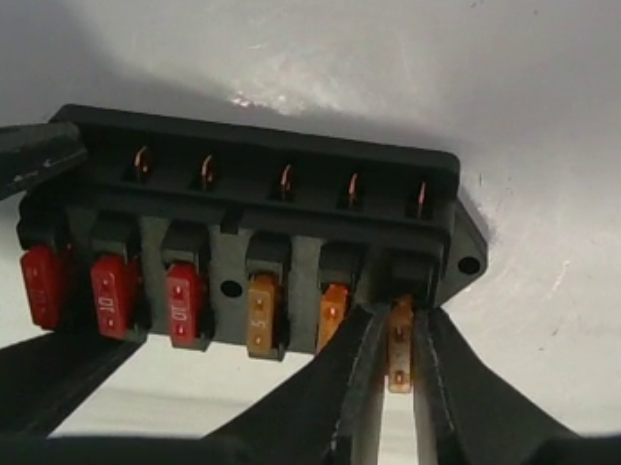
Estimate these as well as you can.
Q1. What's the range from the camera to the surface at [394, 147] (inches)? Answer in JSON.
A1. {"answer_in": 6.1}

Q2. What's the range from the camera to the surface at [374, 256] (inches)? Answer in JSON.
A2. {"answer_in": 5.8}

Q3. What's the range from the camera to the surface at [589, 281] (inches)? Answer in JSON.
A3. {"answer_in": 6.8}

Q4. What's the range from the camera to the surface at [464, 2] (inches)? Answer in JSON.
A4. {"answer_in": 5.6}

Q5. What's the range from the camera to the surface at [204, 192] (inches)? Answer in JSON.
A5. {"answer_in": 6.0}

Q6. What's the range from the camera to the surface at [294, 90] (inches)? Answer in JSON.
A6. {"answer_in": 6.4}

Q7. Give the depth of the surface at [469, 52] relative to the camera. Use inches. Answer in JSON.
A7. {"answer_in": 5.8}

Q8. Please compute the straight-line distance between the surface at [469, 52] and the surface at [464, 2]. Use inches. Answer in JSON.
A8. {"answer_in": 0.4}

